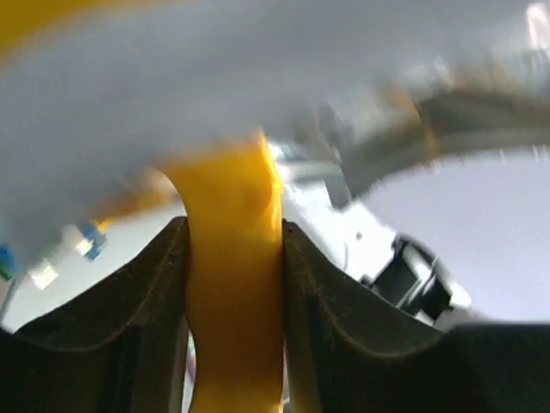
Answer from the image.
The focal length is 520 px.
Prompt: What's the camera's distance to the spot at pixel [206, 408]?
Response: Approximately 12.5cm.

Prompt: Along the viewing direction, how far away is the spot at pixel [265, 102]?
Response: Approximately 11.0cm.

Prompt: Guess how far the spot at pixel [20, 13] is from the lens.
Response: Approximately 13.5cm.

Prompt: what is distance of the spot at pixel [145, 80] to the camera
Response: Approximately 10.3cm.

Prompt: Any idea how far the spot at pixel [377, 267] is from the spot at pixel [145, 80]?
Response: Approximately 37.2cm.

